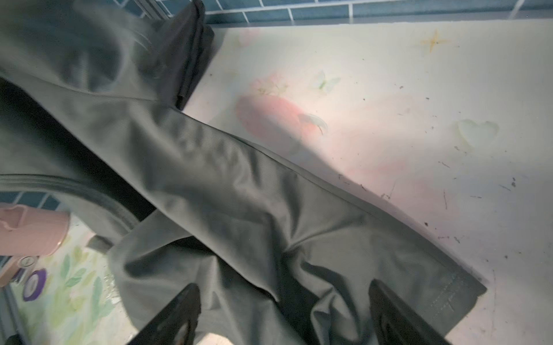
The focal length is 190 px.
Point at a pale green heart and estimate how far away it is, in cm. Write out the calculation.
Pixel: (479, 134)
Endpoints: (476, 147), (478, 123)
Apparent span = √((478 - 476)² + (147 - 123)²) = 24 px
Real span ≈ 2.7 cm
Distance = focal length · real span / apparent span = 190 · 2.7 / 24 = 21.4 cm
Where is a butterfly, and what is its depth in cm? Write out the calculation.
Pixel: (325, 85)
Endpoints: (314, 77), (335, 86)
Apparent span = √((335 - 314)² + (86 - 77)²) = 23 px
Real span ≈ 3.6 cm
Distance = focal length · real span / apparent span = 190 · 3.6 / 23 = 29.7 cm
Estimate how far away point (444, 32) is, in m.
0.265
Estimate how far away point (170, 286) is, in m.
0.195
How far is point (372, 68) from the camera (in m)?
0.285
